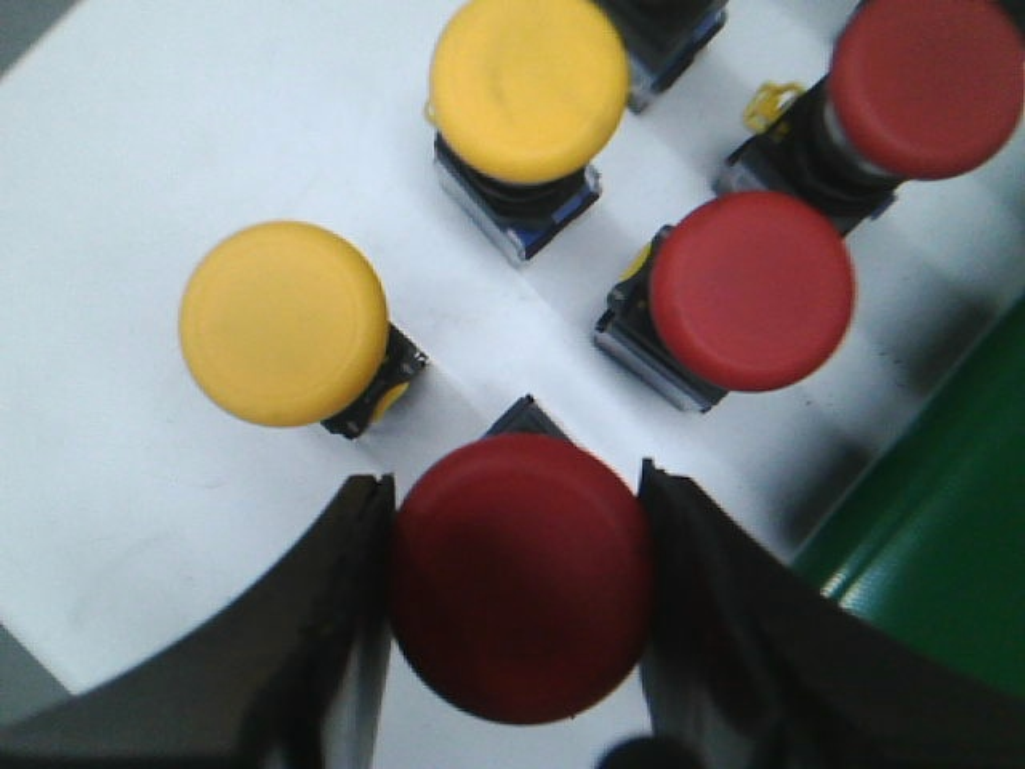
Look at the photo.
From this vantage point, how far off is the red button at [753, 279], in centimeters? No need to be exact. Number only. 15
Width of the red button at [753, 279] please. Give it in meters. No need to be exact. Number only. 0.04
